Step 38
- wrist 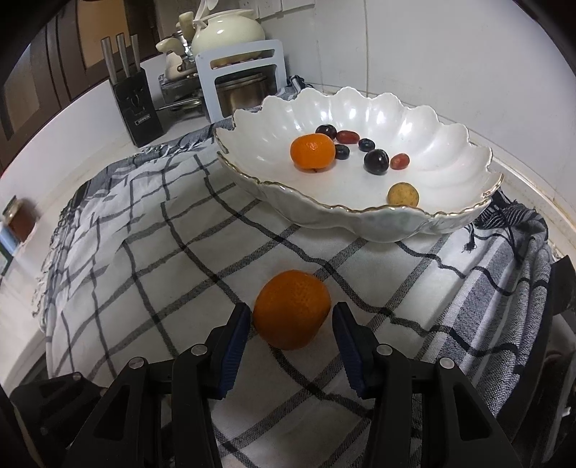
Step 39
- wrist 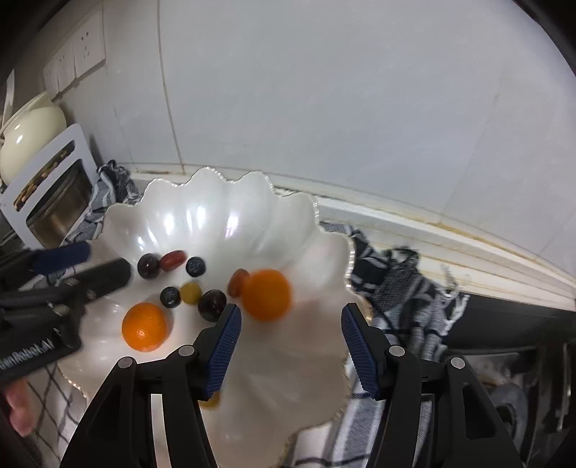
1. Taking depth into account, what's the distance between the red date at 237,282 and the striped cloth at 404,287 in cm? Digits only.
15.8
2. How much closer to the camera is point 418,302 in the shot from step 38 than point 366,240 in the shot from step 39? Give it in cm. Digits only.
11.4
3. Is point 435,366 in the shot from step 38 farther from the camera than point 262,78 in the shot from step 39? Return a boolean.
false
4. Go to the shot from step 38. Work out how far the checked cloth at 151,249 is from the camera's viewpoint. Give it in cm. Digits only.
19.1
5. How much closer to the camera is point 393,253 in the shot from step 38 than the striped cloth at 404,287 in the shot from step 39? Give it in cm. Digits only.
3.0
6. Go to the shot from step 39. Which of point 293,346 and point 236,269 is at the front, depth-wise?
point 293,346
